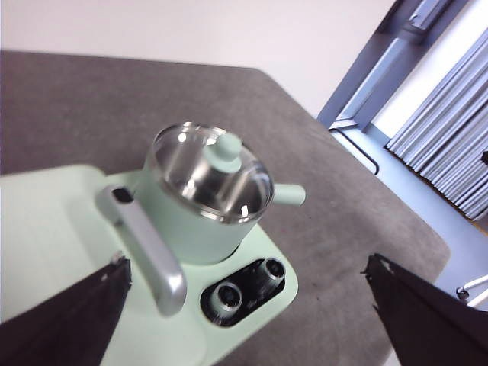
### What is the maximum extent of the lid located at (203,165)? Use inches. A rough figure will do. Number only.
6

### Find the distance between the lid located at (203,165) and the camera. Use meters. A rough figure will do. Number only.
0.39

